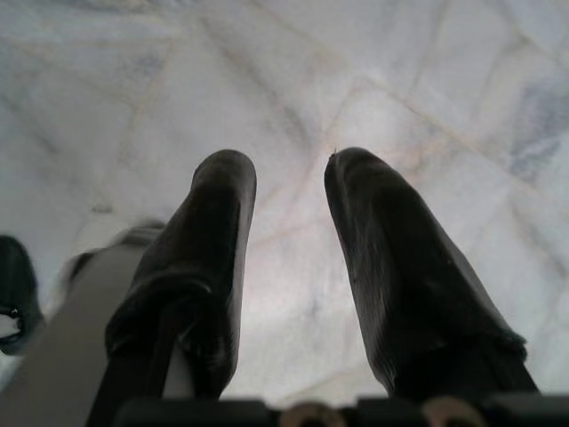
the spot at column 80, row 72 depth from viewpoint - 578 millimeters.
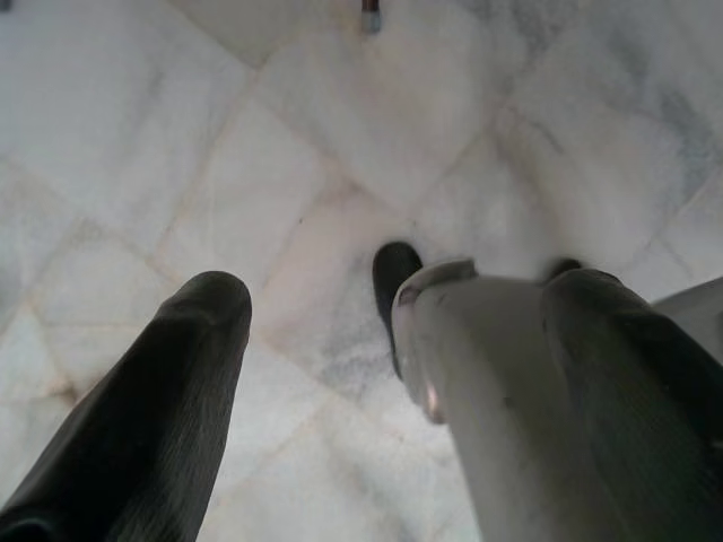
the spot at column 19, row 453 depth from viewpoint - 624 millimeters.
